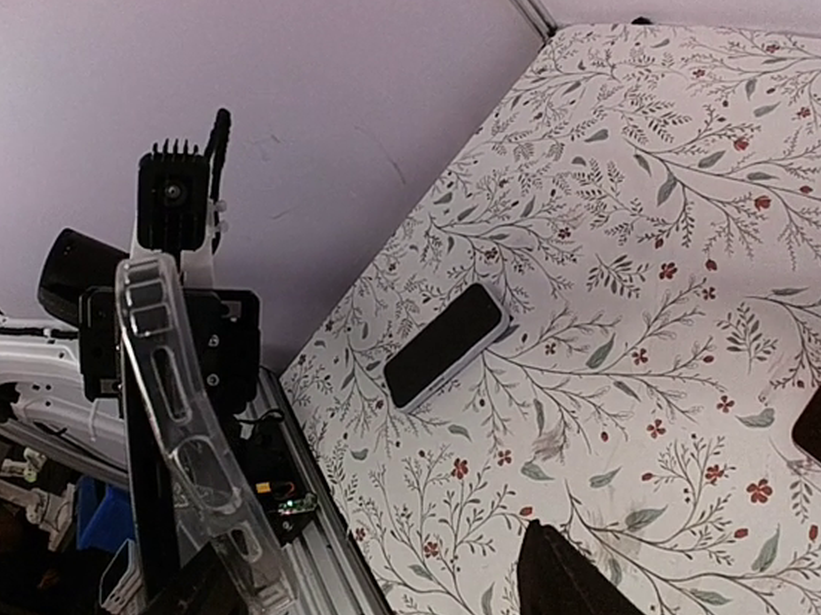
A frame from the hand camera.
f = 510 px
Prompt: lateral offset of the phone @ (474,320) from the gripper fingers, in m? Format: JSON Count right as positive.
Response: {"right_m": 0.098}

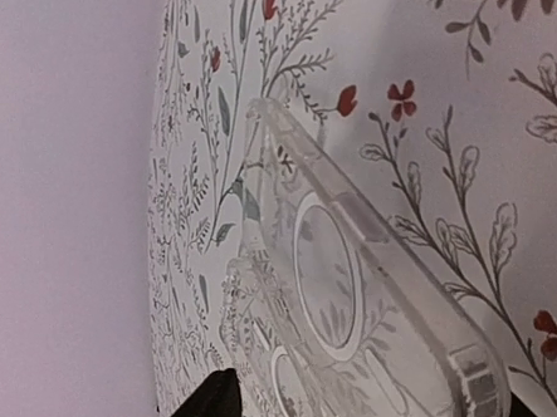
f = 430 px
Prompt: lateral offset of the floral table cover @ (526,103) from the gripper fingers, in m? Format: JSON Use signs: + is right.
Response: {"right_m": 0.040}

